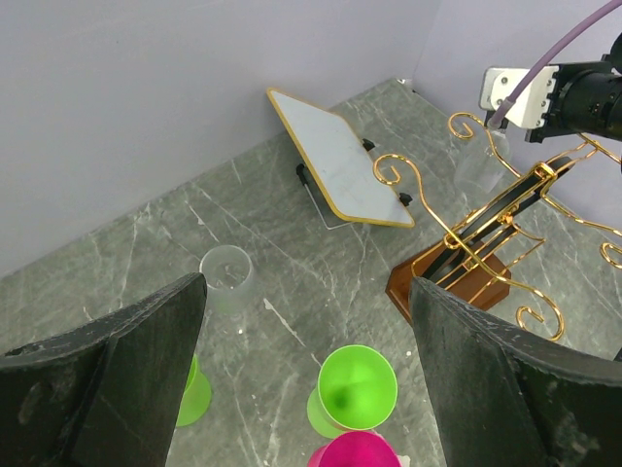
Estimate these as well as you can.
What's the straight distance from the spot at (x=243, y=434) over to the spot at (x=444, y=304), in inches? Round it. 19 in
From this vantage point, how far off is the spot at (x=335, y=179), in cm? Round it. 59 cm
